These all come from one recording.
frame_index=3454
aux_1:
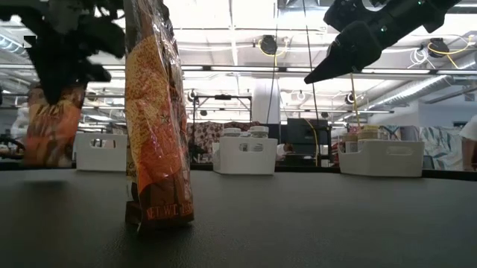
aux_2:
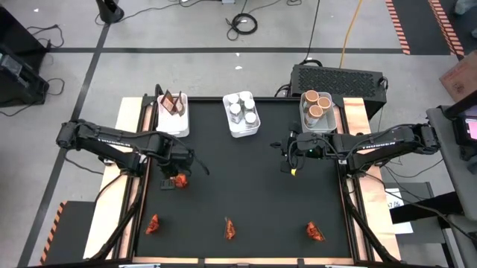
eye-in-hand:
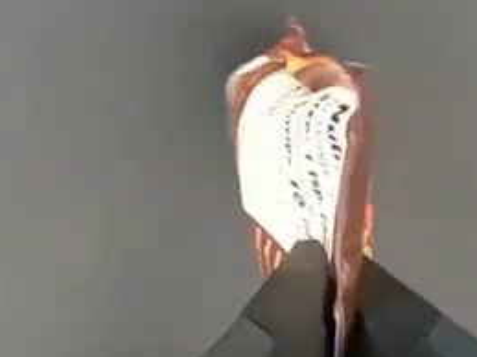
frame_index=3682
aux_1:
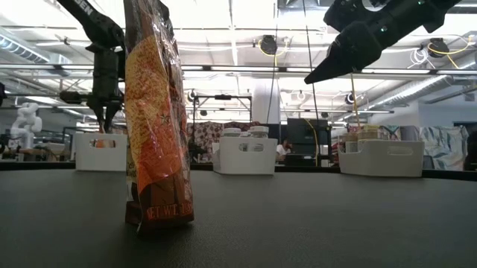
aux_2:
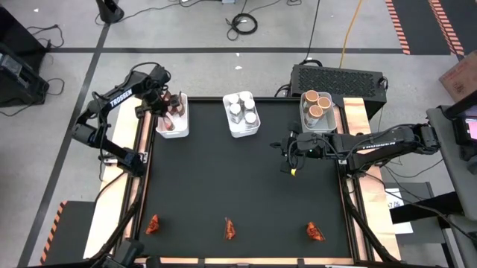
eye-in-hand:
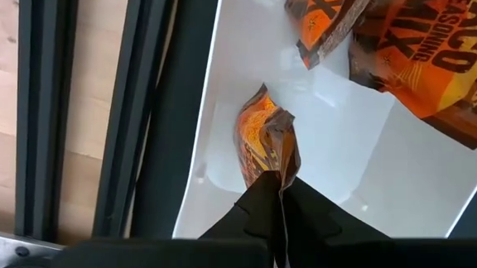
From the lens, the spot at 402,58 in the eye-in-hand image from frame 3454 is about 19cm away.
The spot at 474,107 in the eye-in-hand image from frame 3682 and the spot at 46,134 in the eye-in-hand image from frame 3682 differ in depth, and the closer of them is the spot at 474,107 in the eye-in-hand image from frame 3682.
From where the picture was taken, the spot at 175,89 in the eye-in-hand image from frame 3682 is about 19cm away.
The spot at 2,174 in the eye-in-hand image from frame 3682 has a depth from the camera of 20cm.
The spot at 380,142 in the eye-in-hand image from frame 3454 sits 20cm from the camera.
